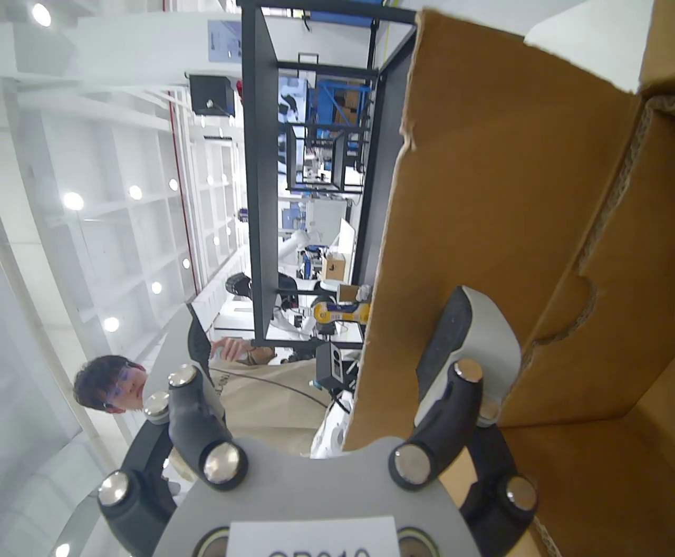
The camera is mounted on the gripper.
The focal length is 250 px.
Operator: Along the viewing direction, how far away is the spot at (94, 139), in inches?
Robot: approx. 132.8 in
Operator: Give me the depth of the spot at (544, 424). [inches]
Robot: approx. 7.4 in
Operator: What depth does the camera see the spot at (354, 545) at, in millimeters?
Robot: approx. 44 mm
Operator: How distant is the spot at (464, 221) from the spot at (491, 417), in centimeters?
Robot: approx. 8.2 cm
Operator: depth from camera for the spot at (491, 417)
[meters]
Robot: approx. 0.074 m
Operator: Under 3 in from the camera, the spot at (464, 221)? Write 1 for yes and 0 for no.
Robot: 0
